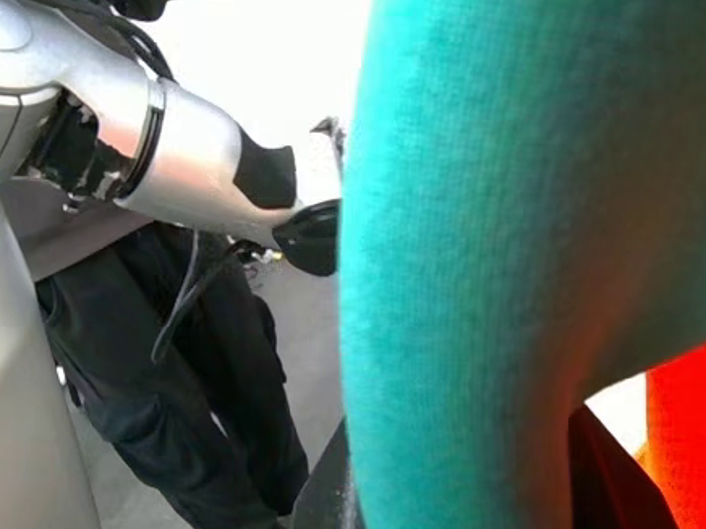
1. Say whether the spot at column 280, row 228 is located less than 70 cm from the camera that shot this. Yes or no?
Yes.
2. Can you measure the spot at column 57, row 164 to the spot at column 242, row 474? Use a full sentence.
The distance from the spot at column 57, row 164 to the spot at column 242, row 474 is 75.9 cm.
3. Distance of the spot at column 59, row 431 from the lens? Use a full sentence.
Along the camera's viewing axis, the spot at column 59, row 431 is 21.8 cm out.
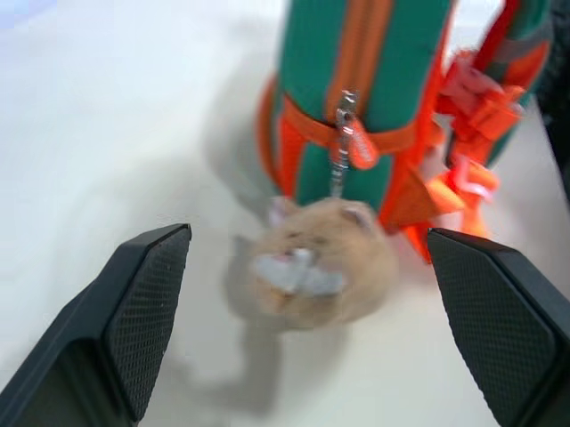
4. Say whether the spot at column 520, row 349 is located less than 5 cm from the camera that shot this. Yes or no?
No.
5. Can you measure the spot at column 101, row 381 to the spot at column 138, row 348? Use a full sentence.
The distance from the spot at column 101, row 381 to the spot at column 138, row 348 is 0.8 cm.
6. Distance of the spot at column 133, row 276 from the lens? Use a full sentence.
Along the camera's viewing axis, the spot at column 133, row 276 is 6.8 cm out.
